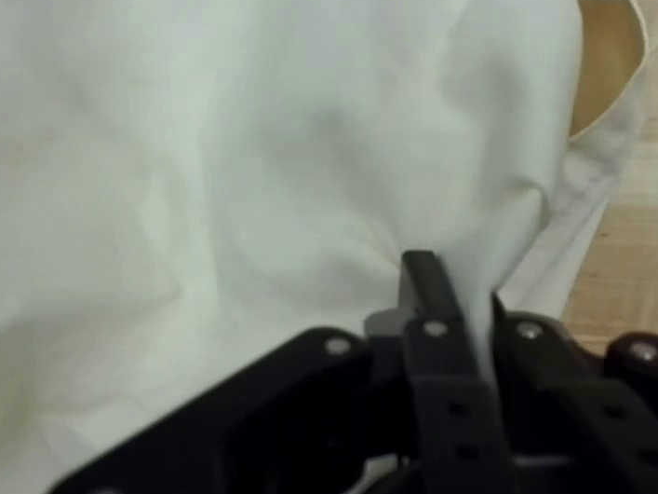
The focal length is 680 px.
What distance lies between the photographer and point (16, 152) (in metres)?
0.215

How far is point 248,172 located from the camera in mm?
218

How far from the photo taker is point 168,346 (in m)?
0.234

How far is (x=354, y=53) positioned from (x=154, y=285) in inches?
4.02

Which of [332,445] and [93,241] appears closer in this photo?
[332,445]

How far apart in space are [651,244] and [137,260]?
0.199 metres

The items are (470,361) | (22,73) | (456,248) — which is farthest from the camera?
(22,73)

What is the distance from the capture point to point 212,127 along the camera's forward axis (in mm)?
222

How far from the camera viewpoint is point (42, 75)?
0.212 metres

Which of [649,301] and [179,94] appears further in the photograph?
[649,301]

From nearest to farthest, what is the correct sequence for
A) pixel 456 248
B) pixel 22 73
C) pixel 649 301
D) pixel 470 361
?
pixel 470 361 → pixel 456 248 → pixel 22 73 → pixel 649 301

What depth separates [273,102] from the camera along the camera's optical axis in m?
0.211

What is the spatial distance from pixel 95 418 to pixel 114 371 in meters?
0.016

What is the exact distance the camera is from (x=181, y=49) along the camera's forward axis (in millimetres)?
220

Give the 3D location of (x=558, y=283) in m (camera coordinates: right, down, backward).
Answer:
(0.073, 0.012, -0.218)

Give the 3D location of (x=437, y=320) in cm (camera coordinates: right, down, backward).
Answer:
(2.1, 1.4, -13.1)

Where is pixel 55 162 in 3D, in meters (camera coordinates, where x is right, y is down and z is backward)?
(-0.089, -0.028, -0.221)

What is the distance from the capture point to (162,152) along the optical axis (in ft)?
0.747

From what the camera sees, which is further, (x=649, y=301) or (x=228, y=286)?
(x=649, y=301)

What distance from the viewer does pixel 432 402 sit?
0.322 ft

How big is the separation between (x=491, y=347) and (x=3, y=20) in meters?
0.173

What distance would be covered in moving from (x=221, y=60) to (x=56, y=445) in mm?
139

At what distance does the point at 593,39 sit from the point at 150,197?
151mm
